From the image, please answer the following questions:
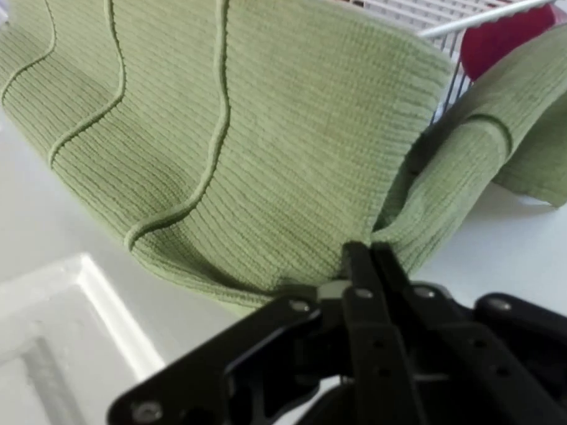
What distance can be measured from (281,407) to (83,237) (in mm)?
195

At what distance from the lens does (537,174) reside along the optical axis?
1.029 ft

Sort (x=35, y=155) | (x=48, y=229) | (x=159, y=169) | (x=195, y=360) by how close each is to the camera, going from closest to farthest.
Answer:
1. (x=195, y=360)
2. (x=159, y=169)
3. (x=48, y=229)
4. (x=35, y=155)

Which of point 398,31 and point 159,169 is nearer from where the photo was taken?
point 398,31

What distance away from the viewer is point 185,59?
0.668 ft

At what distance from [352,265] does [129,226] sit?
0.10 metres

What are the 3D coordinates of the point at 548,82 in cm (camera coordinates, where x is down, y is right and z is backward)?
(-5.3, 10.7, -18.5)

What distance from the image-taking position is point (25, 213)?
0.28 m

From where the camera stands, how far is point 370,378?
8.5cm

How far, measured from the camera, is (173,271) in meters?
0.18

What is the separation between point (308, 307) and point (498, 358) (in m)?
0.05

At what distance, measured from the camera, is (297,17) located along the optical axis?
0.534 ft

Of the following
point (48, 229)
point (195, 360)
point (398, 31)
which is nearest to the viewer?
point (195, 360)

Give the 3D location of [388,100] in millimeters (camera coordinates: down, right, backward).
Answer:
(-38, 35, -154)

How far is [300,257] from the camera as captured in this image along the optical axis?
177mm

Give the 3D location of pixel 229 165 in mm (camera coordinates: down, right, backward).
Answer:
(-20, -23, -195)

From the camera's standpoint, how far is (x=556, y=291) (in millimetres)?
267

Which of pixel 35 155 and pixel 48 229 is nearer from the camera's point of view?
pixel 48 229

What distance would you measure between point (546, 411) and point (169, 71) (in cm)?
19.6

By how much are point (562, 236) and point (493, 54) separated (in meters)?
0.13

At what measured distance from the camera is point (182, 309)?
23.5 cm

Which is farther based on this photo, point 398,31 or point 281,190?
point 281,190
